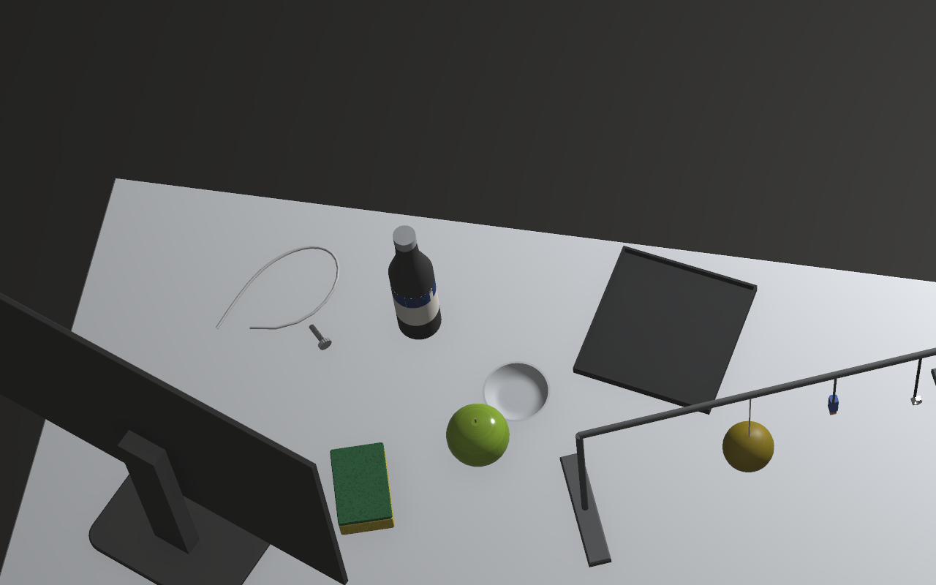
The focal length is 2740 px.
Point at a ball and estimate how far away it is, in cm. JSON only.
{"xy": [748, 447], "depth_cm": 351.5}
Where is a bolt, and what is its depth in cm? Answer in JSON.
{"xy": [322, 341], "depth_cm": 373.3}
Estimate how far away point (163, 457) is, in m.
3.38
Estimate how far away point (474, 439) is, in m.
3.58
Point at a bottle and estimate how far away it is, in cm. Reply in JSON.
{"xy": [413, 287], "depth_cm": 362.2}
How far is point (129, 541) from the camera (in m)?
3.62
